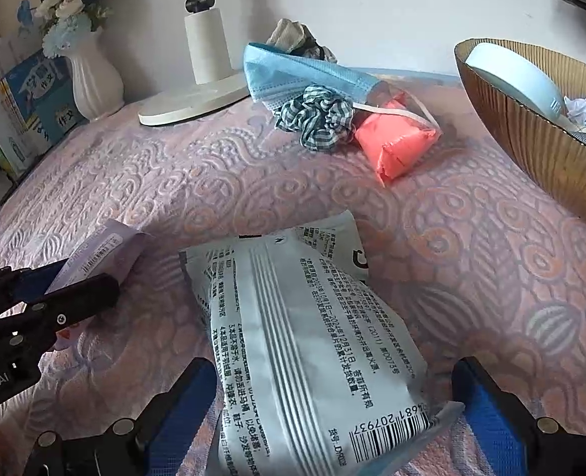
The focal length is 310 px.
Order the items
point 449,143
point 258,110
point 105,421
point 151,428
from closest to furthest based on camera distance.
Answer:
1. point 151,428
2. point 105,421
3. point 449,143
4. point 258,110

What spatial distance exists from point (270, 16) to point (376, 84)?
29.5cm

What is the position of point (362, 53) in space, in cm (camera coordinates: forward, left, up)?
(35.9, -8.4, 25.3)

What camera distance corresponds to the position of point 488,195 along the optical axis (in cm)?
16.0

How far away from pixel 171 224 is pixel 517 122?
0.205 metres

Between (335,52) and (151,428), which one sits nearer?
(151,428)

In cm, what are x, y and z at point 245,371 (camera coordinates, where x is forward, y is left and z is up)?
(7.8, 1.4, -3.6)

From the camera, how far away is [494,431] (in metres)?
0.060

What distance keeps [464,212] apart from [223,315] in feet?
0.448

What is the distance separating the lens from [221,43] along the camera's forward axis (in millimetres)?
331

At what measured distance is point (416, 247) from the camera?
0.471 feet

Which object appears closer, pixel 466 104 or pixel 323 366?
pixel 323 366

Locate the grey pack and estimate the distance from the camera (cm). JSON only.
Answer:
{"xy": [309, 371], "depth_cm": 7.6}

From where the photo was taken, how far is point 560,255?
0.400 feet

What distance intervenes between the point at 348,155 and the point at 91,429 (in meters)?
0.224

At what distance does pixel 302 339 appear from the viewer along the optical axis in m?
0.084

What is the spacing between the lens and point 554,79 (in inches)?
7.83

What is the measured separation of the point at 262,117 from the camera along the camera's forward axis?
0.873 feet
